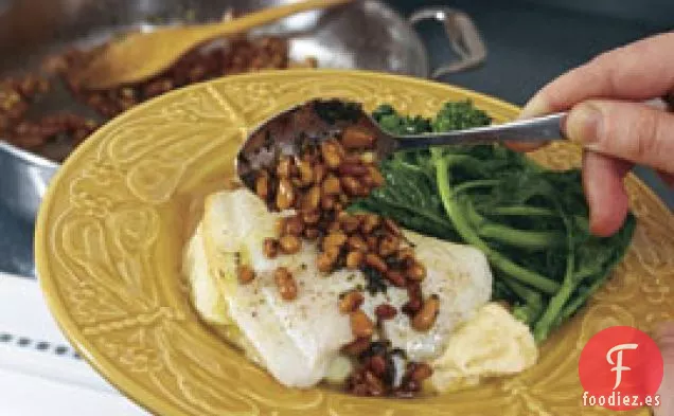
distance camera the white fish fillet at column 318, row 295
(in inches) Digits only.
21.9

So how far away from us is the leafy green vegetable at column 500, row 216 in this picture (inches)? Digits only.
24.6

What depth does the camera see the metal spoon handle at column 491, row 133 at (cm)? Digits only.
59.1

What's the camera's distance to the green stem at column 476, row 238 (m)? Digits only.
0.609

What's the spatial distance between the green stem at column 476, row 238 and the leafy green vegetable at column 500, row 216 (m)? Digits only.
0.023

